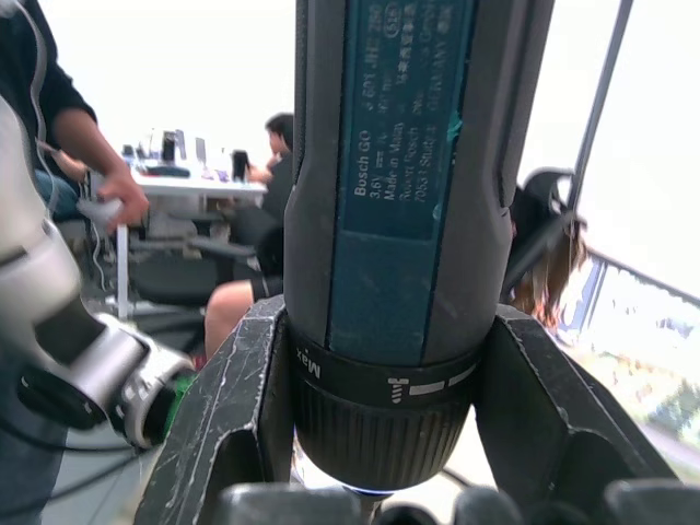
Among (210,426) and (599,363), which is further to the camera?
(599,363)

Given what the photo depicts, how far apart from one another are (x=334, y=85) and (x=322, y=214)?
0.059 feet

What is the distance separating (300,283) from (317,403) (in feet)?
0.074

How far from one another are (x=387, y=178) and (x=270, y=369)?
33 millimetres

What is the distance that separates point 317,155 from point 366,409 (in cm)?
4.2

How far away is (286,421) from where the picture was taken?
0.074 metres

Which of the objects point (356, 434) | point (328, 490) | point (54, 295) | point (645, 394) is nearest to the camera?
point (328, 490)

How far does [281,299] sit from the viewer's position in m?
0.083

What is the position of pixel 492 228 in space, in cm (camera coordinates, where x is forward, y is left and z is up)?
(6.3, -2.1, 0.5)

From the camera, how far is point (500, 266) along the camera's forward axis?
68 mm

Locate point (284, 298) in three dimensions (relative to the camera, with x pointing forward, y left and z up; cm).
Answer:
(7.9, 1.2, -0.7)

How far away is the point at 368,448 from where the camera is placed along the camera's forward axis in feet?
0.252

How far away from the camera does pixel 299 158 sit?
0.066 meters

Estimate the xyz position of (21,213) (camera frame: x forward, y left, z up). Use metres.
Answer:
(0.252, 0.197, 0.027)

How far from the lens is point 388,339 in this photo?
0.066 meters

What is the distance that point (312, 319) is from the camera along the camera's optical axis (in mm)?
70

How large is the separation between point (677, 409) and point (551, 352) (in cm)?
53.7

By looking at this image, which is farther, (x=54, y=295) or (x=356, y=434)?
(x=54, y=295)

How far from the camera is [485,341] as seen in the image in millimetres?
78

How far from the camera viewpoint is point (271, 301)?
3.23 inches

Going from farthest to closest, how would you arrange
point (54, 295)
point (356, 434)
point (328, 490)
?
1. point (54, 295)
2. point (356, 434)
3. point (328, 490)

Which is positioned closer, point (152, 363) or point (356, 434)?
point (356, 434)

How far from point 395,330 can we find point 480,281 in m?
0.015
